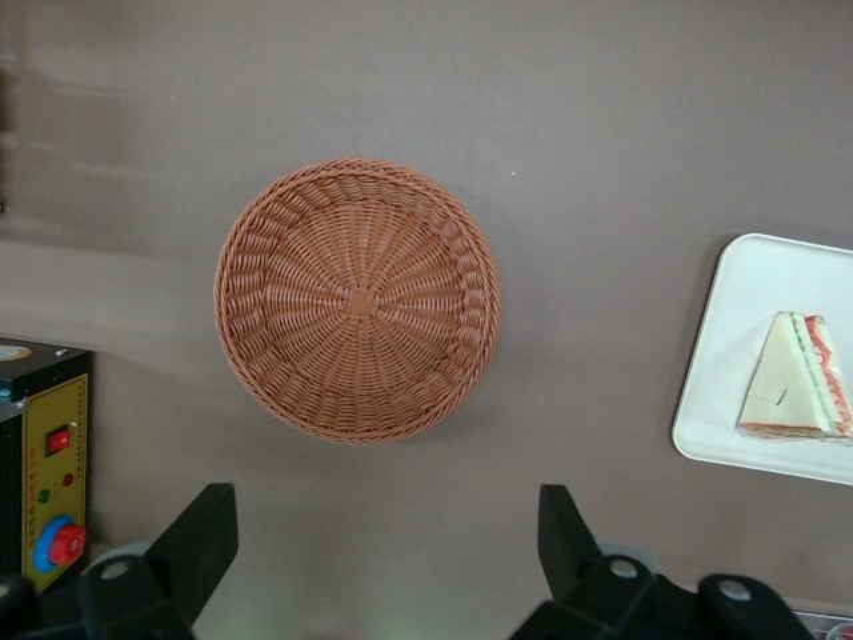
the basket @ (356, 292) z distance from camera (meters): 0.565
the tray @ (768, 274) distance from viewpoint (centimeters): 56.8
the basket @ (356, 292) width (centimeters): 28.9
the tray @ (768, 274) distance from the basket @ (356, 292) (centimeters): 45.5
